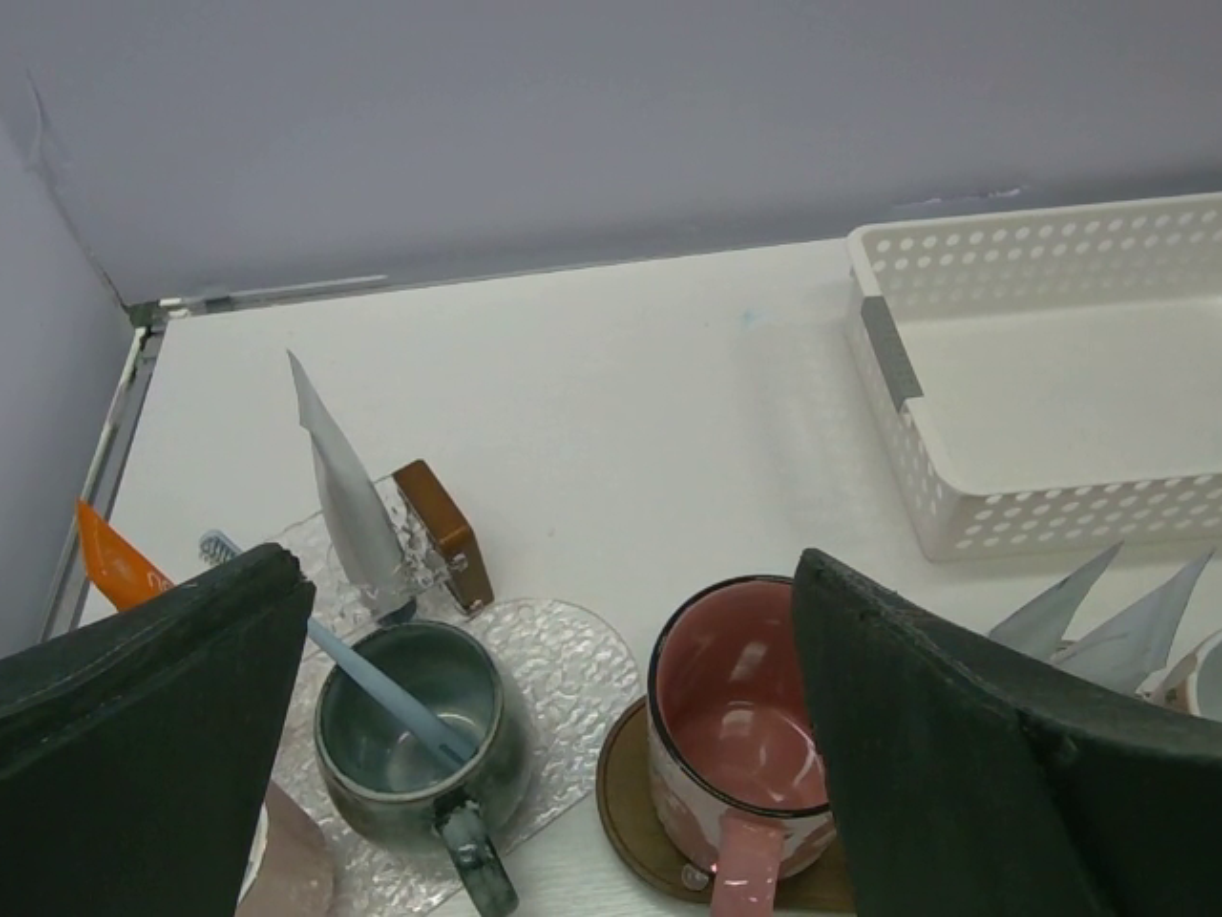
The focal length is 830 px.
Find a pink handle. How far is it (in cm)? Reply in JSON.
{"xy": [753, 841], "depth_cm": 26.2}
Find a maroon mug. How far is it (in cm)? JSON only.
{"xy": [736, 763], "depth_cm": 36.2}
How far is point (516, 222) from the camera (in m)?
0.643
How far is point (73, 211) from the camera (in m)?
0.601
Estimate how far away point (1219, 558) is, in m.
0.454
